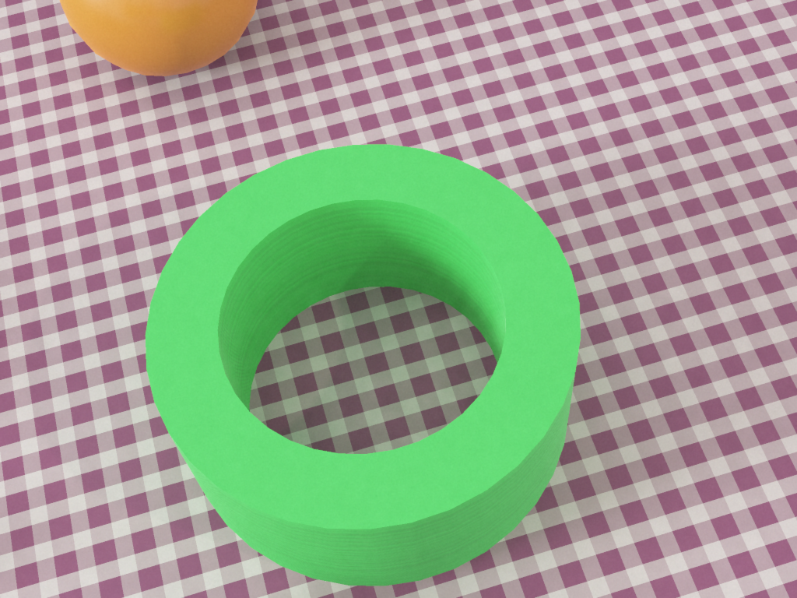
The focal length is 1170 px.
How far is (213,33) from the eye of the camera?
1.260 ft

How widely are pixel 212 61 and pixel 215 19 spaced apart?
0.02 meters

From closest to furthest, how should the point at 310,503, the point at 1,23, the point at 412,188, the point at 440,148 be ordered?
the point at 310,503 → the point at 412,188 → the point at 440,148 → the point at 1,23

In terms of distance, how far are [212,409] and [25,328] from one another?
0.335 feet

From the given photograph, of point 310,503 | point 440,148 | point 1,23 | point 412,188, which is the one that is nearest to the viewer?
point 310,503

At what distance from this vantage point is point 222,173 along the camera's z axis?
1.292ft

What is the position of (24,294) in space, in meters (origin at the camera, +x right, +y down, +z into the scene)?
(-0.120, -0.001, 0.375)

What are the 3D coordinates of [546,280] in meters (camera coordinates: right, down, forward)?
(0.039, -0.005, 0.310)

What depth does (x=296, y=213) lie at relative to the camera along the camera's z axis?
32.5cm

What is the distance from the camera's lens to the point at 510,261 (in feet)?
1.03

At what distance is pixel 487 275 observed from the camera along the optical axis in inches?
12.64

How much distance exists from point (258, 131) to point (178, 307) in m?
0.11

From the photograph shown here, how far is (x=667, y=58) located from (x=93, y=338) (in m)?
0.21

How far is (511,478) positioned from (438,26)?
19.4cm

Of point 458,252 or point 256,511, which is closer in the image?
point 256,511

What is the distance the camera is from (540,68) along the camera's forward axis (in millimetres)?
407

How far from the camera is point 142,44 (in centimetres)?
37.8

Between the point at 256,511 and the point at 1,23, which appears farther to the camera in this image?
the point at 1,23

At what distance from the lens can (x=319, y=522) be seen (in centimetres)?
28.1

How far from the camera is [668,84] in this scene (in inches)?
15.76

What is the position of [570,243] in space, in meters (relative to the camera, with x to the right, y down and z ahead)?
(0.055, -0.018, 0.371)

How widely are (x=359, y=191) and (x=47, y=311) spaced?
11.4 centimetres

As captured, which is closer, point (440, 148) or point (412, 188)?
point (412, 188)
